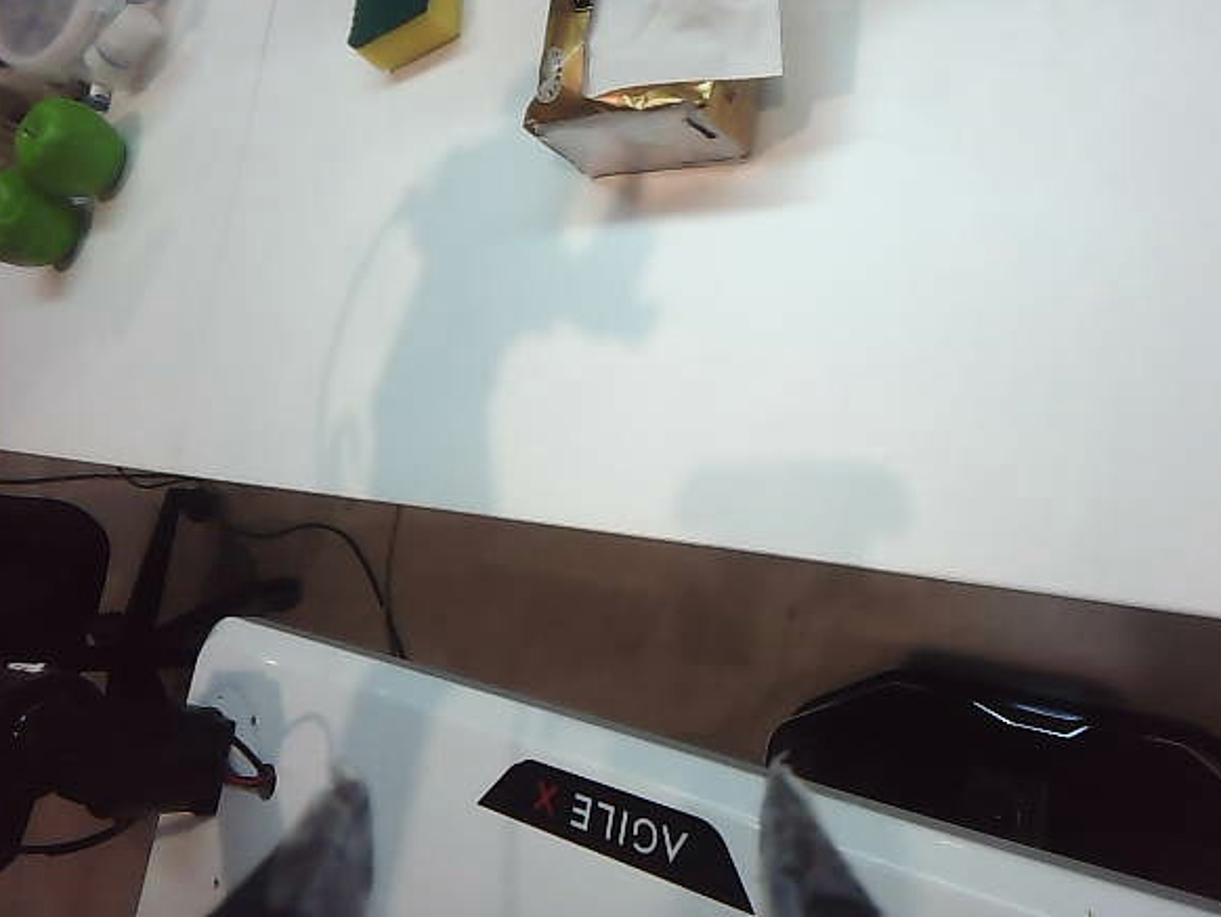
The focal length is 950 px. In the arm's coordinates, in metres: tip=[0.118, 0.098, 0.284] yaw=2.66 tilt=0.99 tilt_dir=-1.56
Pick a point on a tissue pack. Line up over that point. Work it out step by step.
Tissue pack: pixel (640, 129)
Spot straight below the gripper: (1135, 729)
Error right in the picture ≈ -0.165 m
Error up in the picture ≈ 0.248 m
Picture right, in the arm's axes = (cos(yaw), sin(yaw)) = (cos(2.66), sin(2.66)) = (-0.886, 0.463)
Picture up, in the arm's axes = (-sin(yaw), cos(yaw)) = (-0.463, -0.886)
Move = error right * picture right + error up * picture up = -0.165 * (-0.886, 0.463) + 0.248 * (-0.463, -0.886) = (0.031, -0.296) m
Goal = tip + move = (0.118, 0.098) + (0.031, -0.296) = (0.149, -0.198) m
Distance to move = sqrt(0.031^2 + (-0.296)^2) = 0.298 m
Lined up before moving (within 0.02 m)? 0.298 >= 0.02, so no
